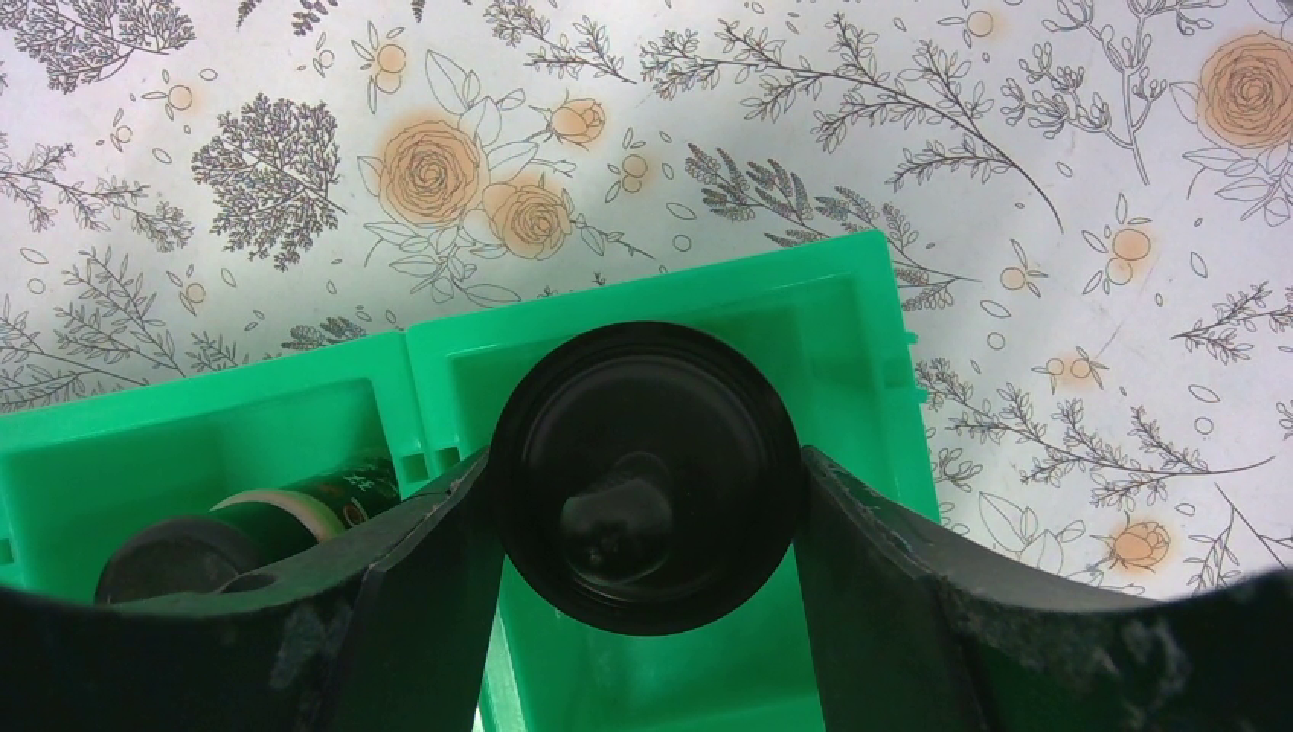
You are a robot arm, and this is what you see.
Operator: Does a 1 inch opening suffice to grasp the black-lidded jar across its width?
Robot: Nope.
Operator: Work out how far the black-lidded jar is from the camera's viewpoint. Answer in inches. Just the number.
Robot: 4.8
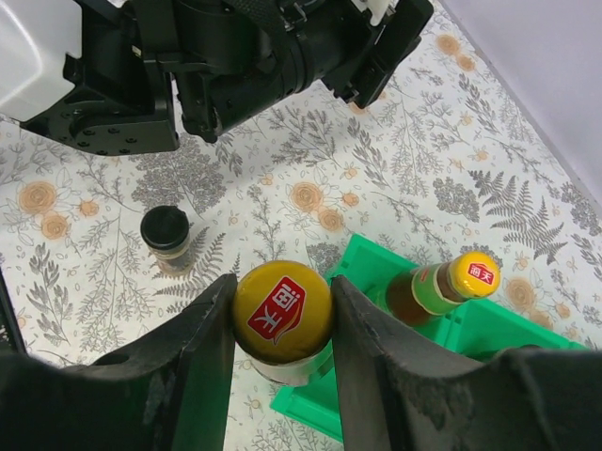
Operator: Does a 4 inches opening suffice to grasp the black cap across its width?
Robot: Yep.
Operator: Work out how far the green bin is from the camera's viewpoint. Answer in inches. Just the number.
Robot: 16.9
